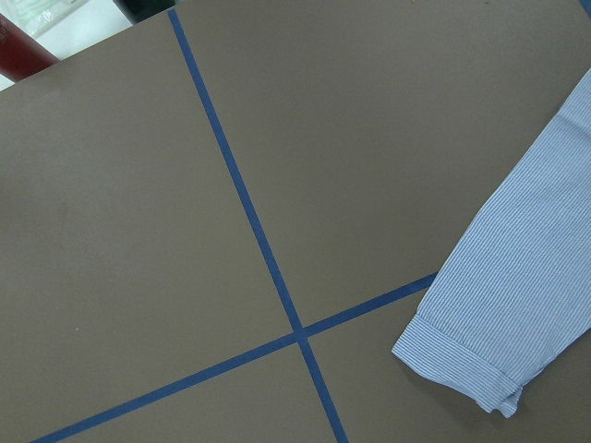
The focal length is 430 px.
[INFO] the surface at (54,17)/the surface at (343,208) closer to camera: the surface at (343,208)
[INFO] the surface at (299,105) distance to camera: 46.2 centimetres
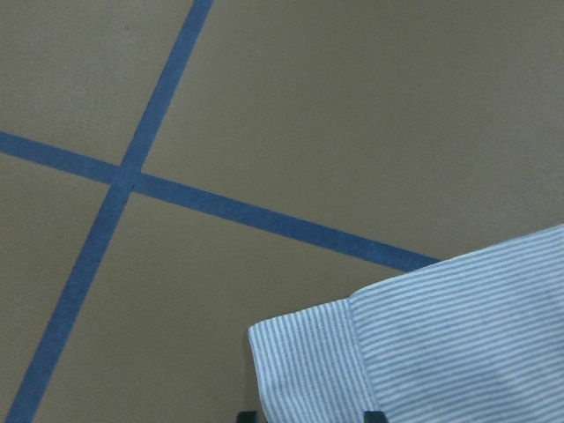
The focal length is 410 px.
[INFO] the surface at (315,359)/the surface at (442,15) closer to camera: the surface at (315,359)
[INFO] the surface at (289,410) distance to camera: 15.8 centimetres
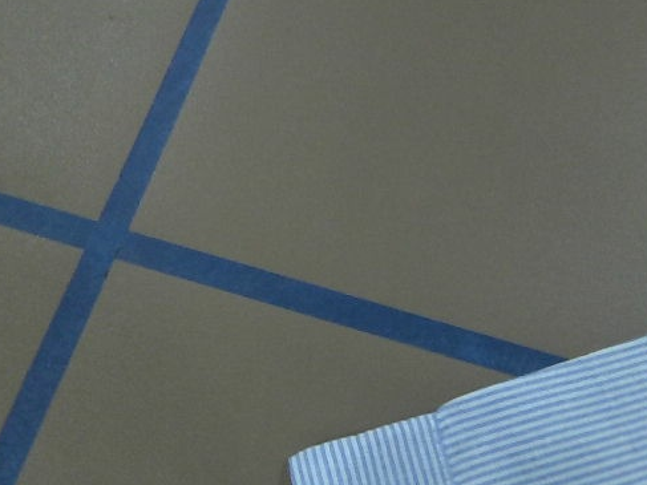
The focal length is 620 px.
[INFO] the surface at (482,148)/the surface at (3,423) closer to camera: the surface at (3,423)
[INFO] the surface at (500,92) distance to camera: 21.9 centimetres
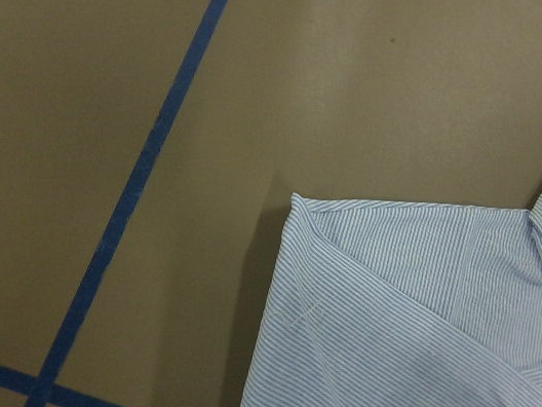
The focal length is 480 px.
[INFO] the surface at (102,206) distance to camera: 27.9 centimetres
